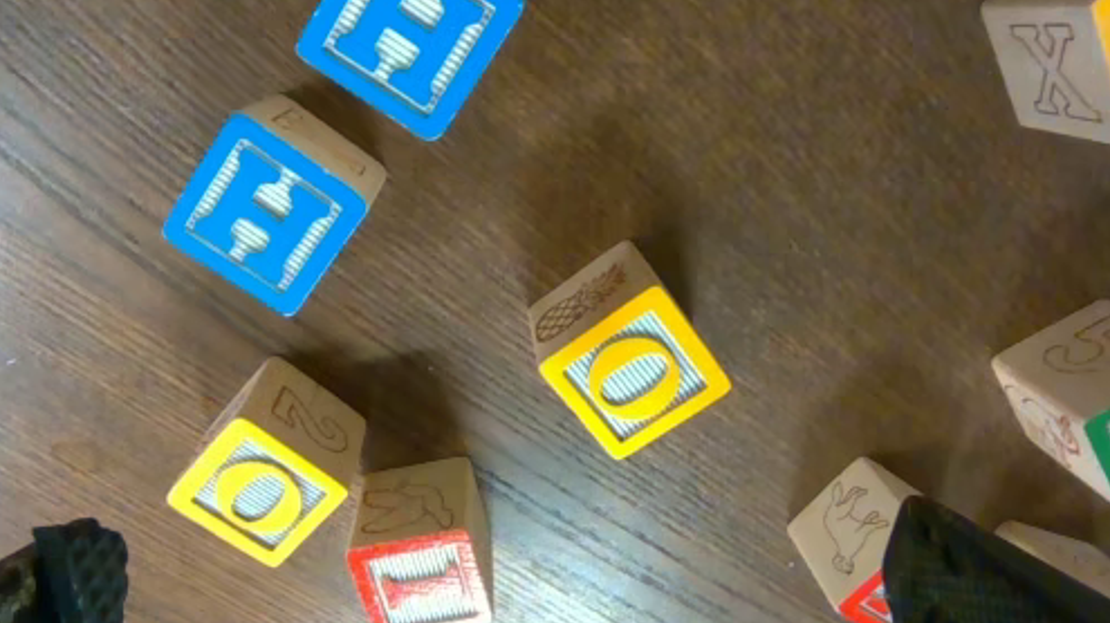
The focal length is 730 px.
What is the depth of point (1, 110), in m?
0.160
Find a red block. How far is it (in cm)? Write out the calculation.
Position in the image: (853, 554)
Edges: (836, 612), (861, 457)
Apparent size = √((861 − 836)² + (612 − 457)²) = 157 px
Physical size ≈ 4.1 cm
Depth = focal length × physical size / apparent size = 730 × 4.1 / 157 = 19.1 cm
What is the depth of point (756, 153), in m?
0.164
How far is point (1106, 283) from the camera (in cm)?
17.6
